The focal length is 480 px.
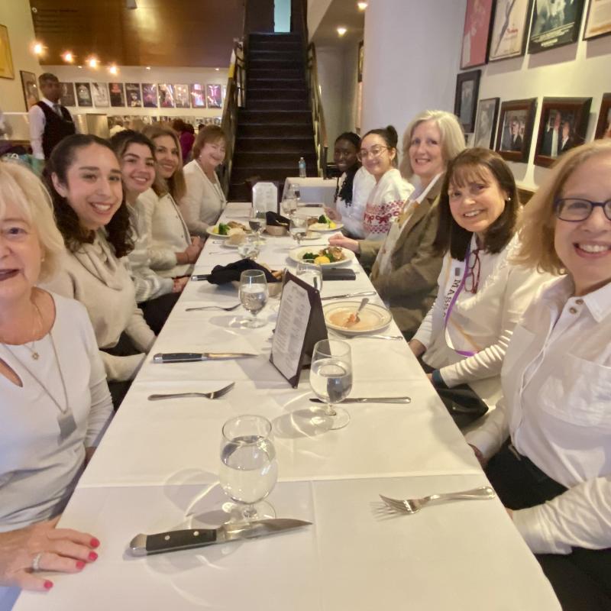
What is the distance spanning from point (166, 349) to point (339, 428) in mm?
616

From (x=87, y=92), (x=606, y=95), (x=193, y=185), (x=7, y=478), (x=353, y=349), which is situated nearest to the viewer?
(x=7, y=478)

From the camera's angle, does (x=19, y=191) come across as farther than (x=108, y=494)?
Yes

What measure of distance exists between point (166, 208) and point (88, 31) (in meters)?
8.53

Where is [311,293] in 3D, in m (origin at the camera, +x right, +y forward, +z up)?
(0.02, 1.16, 0.03)

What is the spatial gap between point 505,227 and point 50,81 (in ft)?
19.2

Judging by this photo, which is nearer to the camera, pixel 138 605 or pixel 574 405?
pixel 138 605

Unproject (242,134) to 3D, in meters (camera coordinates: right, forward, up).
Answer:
(-0.97, 7.39, 2.63)

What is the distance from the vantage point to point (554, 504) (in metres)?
1.01

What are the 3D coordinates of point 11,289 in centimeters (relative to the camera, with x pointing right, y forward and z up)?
(-66, 107, 3)

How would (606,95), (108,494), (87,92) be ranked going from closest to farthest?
(108,494) → (606,95) → (87,92)

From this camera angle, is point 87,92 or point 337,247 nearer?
point 337,247

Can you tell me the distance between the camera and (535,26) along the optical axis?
2668 millimetres

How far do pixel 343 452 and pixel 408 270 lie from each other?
1.39 metres

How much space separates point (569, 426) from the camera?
41.6 inches

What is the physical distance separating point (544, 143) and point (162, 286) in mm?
2194

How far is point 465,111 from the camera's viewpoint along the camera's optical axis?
11.9ft

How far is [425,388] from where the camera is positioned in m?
1.22

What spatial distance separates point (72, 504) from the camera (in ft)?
2.73

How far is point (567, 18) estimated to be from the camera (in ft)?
7.70

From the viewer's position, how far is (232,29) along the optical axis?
9.57 m

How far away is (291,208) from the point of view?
3217mm

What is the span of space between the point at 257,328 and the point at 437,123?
4.92ft
